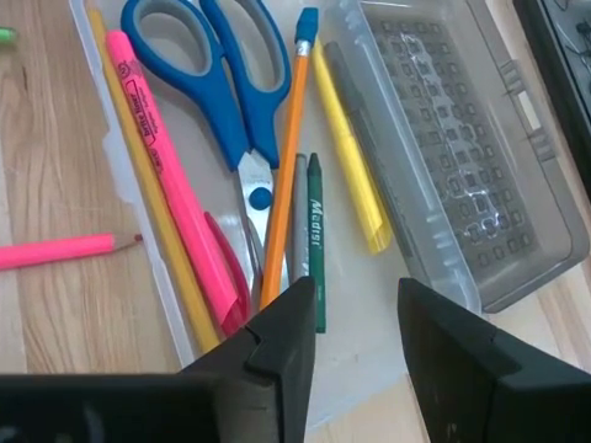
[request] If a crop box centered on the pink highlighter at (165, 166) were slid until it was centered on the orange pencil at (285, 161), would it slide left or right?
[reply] Right.
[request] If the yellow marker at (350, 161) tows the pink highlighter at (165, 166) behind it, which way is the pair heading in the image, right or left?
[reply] Right.
